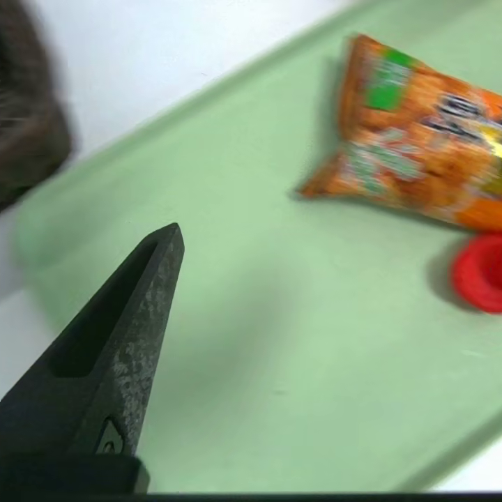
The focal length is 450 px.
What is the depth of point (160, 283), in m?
0.102
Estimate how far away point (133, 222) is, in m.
0.276
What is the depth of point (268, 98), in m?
0.290
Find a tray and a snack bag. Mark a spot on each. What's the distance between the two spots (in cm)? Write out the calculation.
Tray: at (339, 382), depth ≈ 26.0 cm
Snack bag: at (450, 155), depth ≈ 22.8 cm
Difference across the image ≈ 13.6 cm
Depth difference = 26.0 - 22.8 = 3.2 cm
Distance = √(difference across the image² + depth difference²) = √(13.6² + 3.2²) = 14.0 cm
